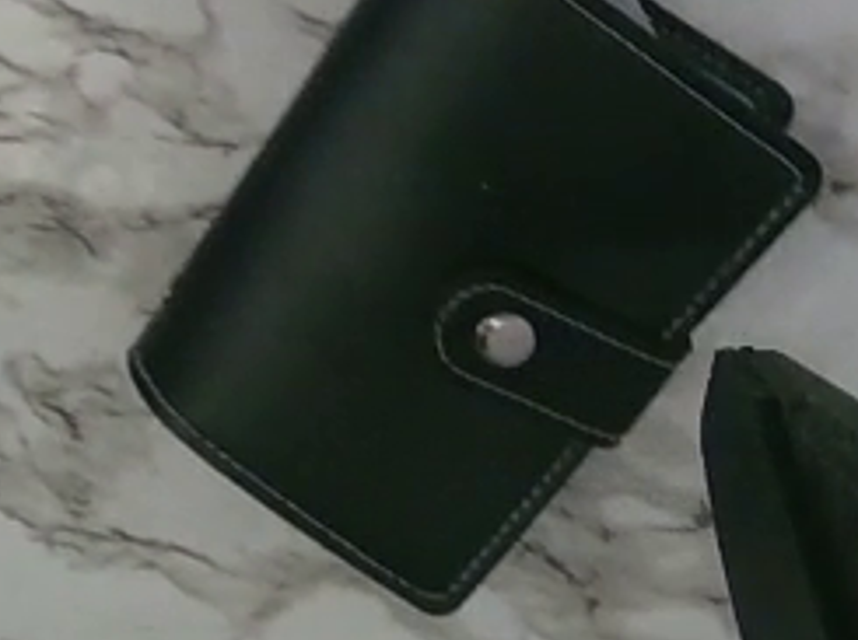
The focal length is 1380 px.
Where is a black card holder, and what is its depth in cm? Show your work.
Location: (457, 271)
Endpoints: (298, 527), (650, 0)
Span in pixels = sqrt((650 - 298)^2 + (527 - 0)^2) = 634 px
Physical span: about 10.9 cm
Distance = focal length * physical span / span in pixels = 1380 * 10.9 / 634 = 23.7 cm
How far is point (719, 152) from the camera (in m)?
0.21
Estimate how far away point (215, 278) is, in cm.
23.9
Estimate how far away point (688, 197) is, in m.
0.21
